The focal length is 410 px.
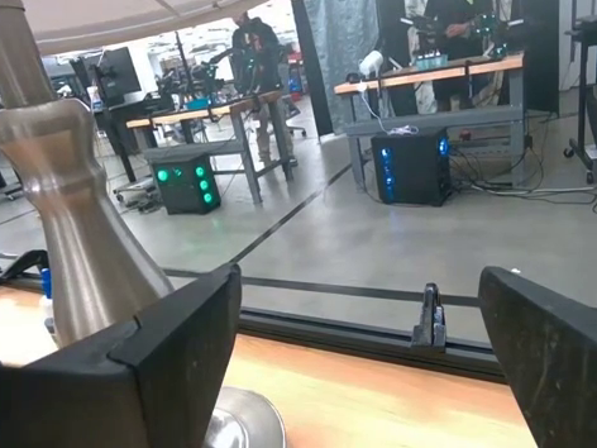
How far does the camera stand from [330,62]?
365.3 cm

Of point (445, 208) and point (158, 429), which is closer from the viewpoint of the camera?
point (158, 429)

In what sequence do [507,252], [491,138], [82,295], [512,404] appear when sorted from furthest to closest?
[491,138]
[507,252]
[512,404]
[82,295]

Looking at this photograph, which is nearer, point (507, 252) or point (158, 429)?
point (158, 429)

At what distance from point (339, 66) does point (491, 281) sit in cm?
381.0

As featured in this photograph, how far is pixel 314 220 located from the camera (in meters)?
2.42

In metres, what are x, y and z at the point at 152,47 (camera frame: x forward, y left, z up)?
(3.473, 1.206, 1.465)

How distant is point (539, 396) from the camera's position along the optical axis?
7.8 centimetres

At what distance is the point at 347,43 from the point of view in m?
3.50

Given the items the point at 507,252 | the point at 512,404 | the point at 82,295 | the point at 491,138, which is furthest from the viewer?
the point at 491,138

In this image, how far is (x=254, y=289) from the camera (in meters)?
1.82

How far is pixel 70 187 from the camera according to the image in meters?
0.18

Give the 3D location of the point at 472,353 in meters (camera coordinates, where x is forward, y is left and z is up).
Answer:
(0.318, -0.140, -0.104)

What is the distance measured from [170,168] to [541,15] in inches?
102.52

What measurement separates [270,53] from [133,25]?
2.95 m

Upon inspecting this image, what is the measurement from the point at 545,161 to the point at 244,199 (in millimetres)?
2086

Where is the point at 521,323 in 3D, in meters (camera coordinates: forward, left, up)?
(0.083, -0.047, -0.021)

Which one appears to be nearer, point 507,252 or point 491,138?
point 507,252

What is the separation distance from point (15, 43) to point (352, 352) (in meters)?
0.33

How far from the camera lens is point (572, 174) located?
7.465ft

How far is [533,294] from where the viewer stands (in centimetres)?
8.3

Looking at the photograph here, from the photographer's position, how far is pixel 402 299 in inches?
59.80

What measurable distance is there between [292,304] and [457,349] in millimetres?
1345
